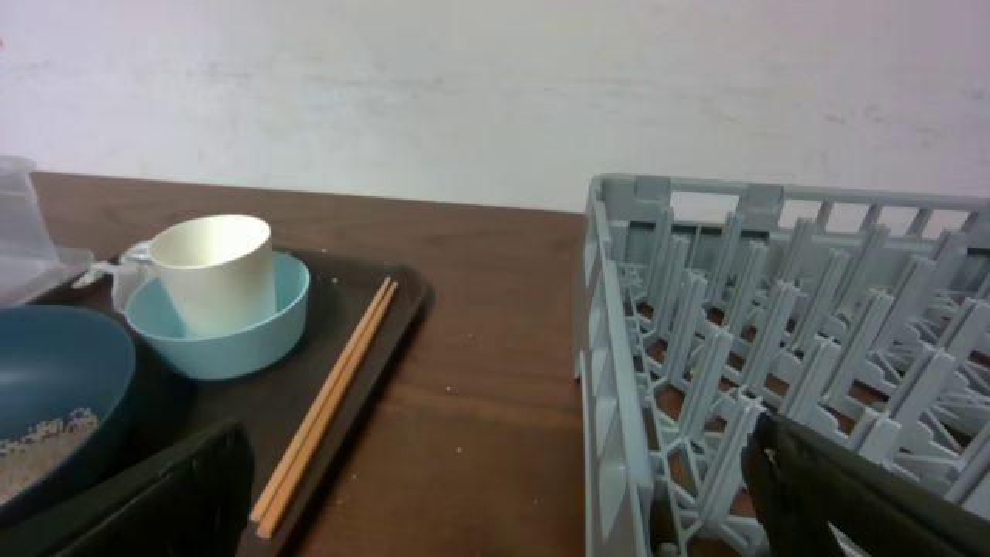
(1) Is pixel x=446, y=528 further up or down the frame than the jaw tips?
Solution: down
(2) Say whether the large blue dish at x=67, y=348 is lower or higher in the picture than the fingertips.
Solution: higher
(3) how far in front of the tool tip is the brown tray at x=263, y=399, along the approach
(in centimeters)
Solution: around 19.2 centimeters
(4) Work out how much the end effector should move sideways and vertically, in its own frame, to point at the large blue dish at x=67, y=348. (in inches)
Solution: 10.9 inches to the left and 4.2 inches down
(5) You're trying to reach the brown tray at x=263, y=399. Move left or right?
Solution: left
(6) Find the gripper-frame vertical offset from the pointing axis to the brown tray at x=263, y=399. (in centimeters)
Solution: 13.9 centimeters down
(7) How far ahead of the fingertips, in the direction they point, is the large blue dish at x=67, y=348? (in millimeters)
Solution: around 201 millimeters
